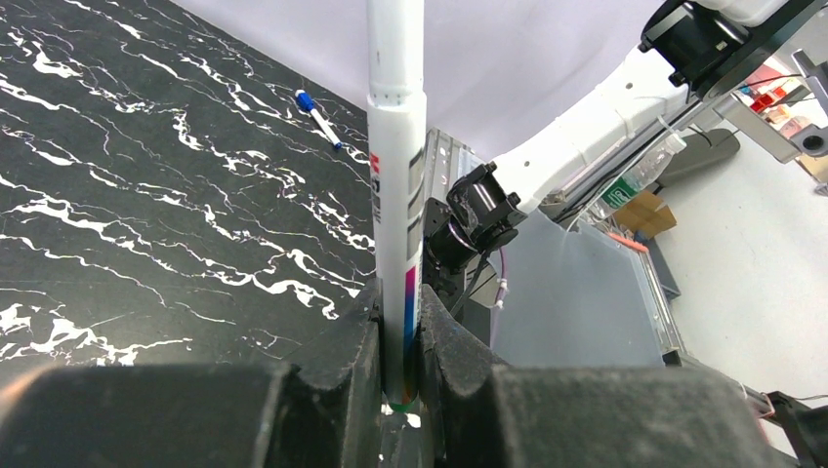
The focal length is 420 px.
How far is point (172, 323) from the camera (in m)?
0.355
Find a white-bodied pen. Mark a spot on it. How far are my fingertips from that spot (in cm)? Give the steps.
Where the fingertips would meet: at (399, 288), depth ~ 14.9 cm
White-bodied pen: at (303, 97), depth ~ 61.3 cm
Ahead = object depth - fingertip depth = 61.3 - 14.9 = 46.4 cm
Right of the fingertips ~ -14.8 cm
Down from the fingertips ~ -22.2 cm
Straight-line distance = sqrt(ahead**2 + right**2 + down**2) = sqrt(46.4**2 + (-14.8)**2 + (-22.2)**2) = 53.5 cm
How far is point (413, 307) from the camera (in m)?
0.103
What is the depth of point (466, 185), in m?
0.487
